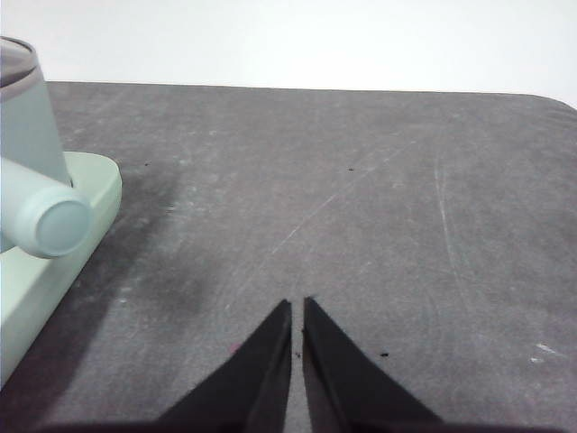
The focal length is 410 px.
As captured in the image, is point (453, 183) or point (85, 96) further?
point (85, 96)

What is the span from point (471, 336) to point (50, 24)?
723 millimetres

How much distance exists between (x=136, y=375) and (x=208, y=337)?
0.045 metres

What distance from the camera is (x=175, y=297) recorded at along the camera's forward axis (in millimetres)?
283

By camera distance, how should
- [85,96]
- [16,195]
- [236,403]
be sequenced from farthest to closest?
[85,96] → [16,195] → [236,403]

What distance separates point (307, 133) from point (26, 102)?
1.140 feet

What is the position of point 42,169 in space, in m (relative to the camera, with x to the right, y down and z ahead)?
(-0.152, -0.028, 0.245)

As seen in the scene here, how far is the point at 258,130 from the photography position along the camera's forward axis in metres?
0.529

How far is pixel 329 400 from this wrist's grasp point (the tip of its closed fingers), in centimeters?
4.6

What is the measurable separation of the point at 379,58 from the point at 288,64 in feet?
0.483

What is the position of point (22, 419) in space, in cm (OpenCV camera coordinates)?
(-14.1, 10.5, 20.8)

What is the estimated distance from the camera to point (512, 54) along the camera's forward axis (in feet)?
2.134

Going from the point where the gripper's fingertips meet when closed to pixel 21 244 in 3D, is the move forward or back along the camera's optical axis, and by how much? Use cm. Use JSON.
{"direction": "forward", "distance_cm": 4.0}

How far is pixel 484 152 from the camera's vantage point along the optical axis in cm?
49.6

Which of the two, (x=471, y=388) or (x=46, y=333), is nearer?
(x=471, y=388)

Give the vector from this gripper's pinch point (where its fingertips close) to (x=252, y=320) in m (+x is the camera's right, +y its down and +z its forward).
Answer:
(-0.029, 0.040, 0.145)

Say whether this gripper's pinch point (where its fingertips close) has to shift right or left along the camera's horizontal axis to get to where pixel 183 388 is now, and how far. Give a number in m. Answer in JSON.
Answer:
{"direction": "left", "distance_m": 0.064}

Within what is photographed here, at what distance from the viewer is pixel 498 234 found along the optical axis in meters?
0.356

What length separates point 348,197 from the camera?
0.401 m

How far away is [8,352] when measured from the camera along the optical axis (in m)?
0.197

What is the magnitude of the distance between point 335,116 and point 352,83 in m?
0.132

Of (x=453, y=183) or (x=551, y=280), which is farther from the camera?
(x=453, y=183)

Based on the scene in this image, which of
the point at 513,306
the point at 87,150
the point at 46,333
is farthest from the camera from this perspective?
the point at 87,150

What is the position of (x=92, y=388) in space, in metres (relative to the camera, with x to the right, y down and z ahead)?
(-0.112, 0.096, 0.225)

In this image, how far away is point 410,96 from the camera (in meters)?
0.666

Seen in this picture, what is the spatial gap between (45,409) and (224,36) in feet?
1.892

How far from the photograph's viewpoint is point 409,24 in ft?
2.074
